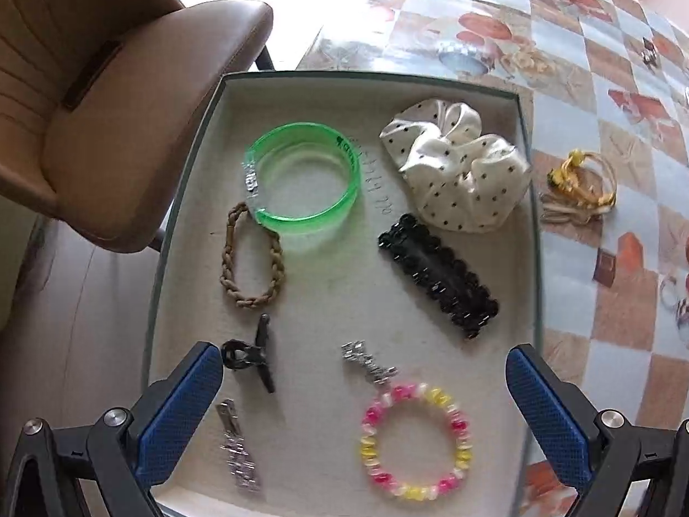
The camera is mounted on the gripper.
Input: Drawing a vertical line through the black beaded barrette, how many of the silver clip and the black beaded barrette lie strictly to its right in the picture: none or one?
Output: none
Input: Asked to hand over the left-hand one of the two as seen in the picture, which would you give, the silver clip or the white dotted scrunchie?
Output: the silver clip
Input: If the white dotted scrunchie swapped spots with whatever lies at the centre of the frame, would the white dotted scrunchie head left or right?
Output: left
